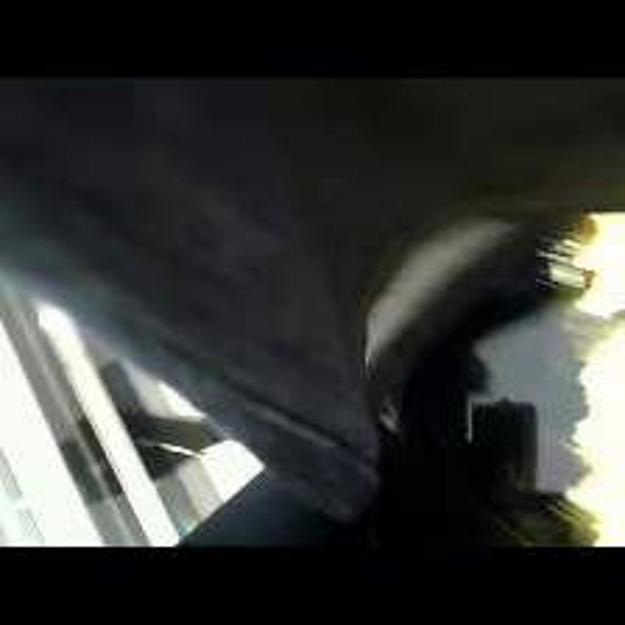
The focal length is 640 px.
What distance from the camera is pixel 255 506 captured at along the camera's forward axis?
0.11 m

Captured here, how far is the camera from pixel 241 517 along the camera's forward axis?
0.350ft
